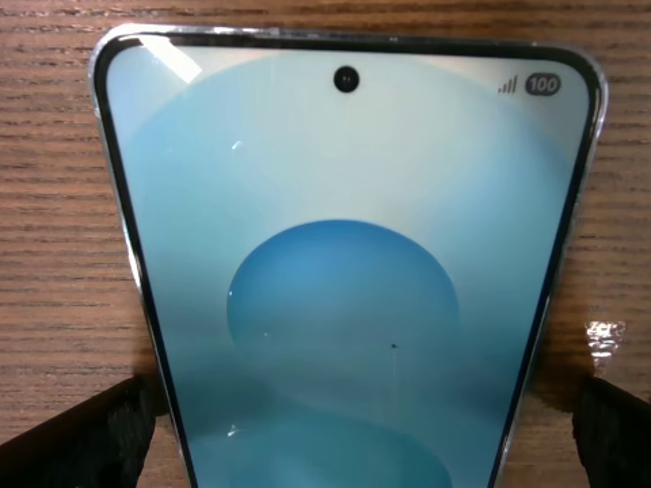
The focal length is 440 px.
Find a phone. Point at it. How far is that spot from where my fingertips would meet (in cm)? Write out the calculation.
Where the fingertips would meet: pixel (364, 401), depth: about 9.5 cm
Phone: pixel (347, 168), depth: about 6.9 cm
Forward = object depth - fingertip depth = 6.9 - 9.5 = -2.6 cm
Right of the fingertips: about -0.2 cm
Down from the fingertips: about -4.6 cm
Straight-line distance = sqrt(forward^2 + right^2 + down^2) = sqrt((-2.6)^2 + (-0.2)^2 + (-4.6)^2) = 5.3 cm
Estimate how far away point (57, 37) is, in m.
0.065
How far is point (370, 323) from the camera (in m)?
0.083
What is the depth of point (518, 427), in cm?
10.4
